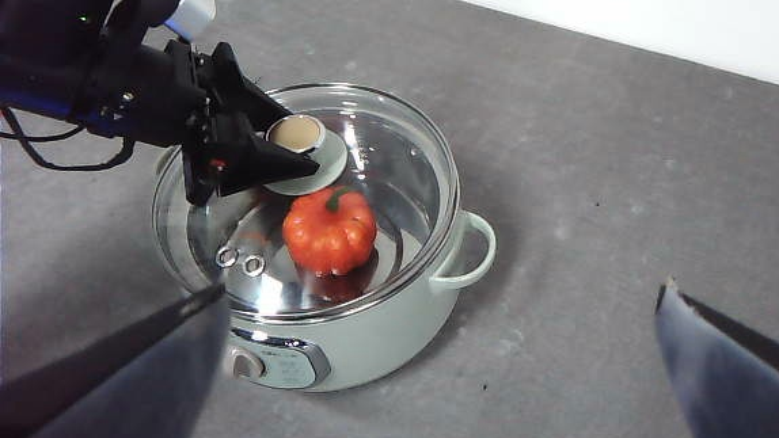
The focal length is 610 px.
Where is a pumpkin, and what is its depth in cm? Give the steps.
Pixel: (330, 229)
Endpoints: (286, 249), (373, 218)
Apparent size = sqrt((373 - 286)^2 + (249 - 218)^2) = 92 px
Physical size ≈ 7.7 cm
Depth = focal length * physical size / apparent size = 610 * 7.7 / 92 = 51.1 cm
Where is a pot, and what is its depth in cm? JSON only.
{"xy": [357, 328], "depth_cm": 44.1}
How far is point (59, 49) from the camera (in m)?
0.337
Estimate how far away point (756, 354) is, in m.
0.098
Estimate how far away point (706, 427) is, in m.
0.110
